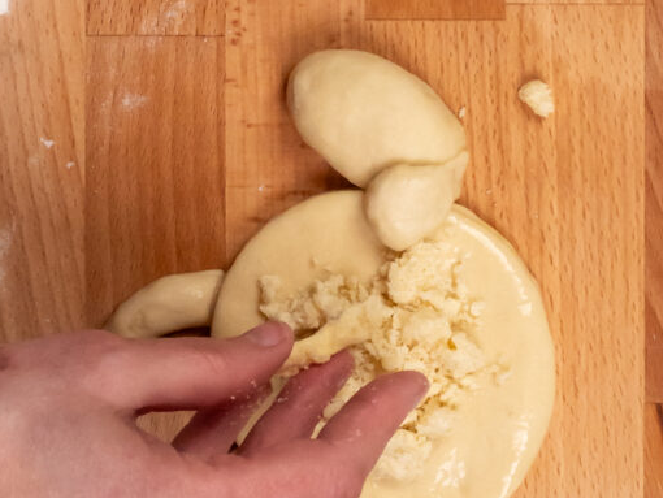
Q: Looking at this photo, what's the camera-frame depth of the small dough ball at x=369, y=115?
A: 45.2 cm
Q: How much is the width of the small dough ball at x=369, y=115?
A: 3.6 cm
